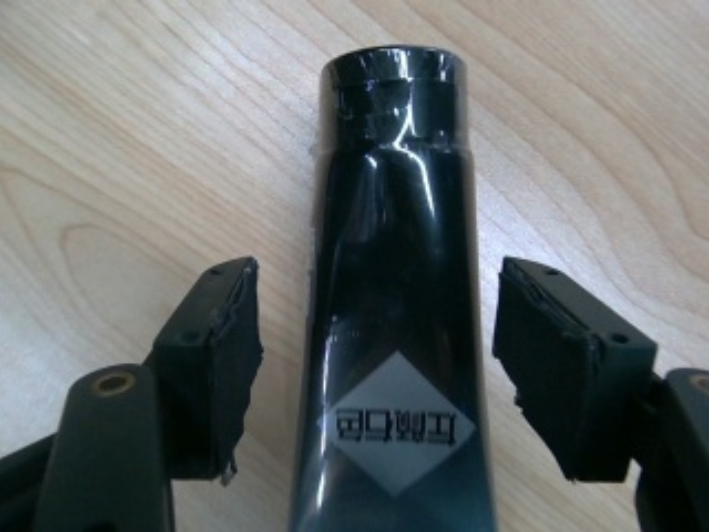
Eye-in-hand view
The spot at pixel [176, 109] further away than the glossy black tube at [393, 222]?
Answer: yes
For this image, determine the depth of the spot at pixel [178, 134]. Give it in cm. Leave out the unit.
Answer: 14.5
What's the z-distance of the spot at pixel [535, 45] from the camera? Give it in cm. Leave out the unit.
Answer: 15.1
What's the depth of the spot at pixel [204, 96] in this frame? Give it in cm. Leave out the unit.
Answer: 14.6
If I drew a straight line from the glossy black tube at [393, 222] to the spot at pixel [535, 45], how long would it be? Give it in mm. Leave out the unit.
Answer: 87
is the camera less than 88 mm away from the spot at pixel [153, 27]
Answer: no
